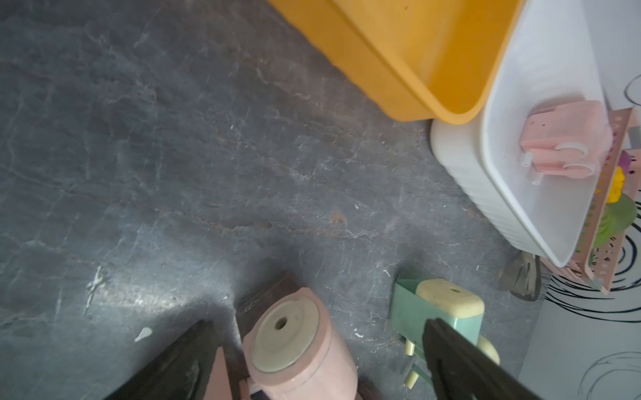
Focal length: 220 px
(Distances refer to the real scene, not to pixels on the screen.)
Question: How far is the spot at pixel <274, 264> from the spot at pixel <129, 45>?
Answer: Roughly 17.3 cm

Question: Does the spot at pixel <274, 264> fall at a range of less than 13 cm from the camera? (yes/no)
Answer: No

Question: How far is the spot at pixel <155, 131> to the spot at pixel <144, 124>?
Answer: Roughly 0.7 cm

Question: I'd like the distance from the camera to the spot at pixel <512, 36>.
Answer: Roughly 20.4 cm

